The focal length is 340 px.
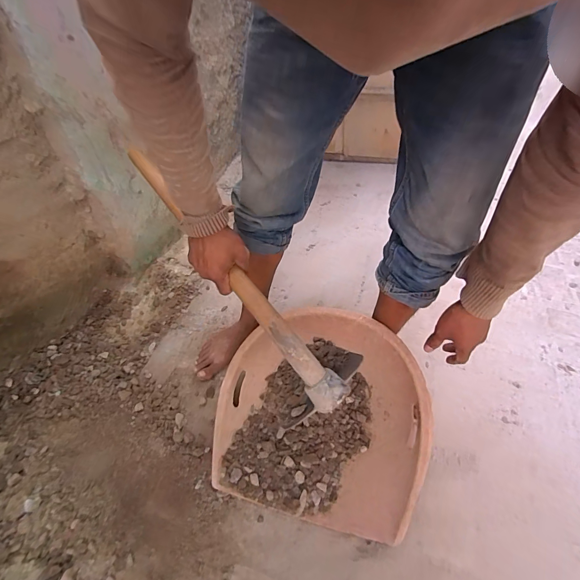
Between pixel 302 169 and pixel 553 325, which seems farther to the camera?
pixel 553 325

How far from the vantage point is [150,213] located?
3.438 ft

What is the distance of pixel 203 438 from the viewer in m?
0.763

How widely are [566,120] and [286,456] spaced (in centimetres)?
69.6

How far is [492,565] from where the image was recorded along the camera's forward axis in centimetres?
59.9

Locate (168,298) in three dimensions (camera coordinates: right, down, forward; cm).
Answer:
(-38.8, 2.6, 107.6)

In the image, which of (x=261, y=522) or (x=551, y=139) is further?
(x=261, y=522)

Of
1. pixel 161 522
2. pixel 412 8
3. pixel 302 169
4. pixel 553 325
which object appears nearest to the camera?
pixel 412 8

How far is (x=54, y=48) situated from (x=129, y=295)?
0.636 meters

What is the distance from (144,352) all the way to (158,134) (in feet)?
2.278

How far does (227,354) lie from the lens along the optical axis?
0.881 m

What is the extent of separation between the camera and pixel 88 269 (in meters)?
0.949

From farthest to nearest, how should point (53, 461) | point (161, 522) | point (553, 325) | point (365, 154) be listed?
point (365, 154), point (553, 325), point (53, 461), point (161, 522)

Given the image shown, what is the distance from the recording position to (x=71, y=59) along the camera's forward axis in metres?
0.683

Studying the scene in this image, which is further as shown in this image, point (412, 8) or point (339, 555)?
point (339, 555)

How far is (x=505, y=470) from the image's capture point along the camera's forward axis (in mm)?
707

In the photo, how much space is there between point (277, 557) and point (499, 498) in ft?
1.482

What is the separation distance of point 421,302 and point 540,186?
332 millimetres

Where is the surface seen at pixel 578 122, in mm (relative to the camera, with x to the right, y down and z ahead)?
(256, -149, 299)

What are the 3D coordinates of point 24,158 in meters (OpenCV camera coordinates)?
(-0.556, -0.276, 0.705)

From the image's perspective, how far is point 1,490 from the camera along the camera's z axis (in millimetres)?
702

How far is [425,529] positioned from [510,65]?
29.66 inches

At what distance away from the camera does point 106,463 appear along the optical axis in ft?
2.407
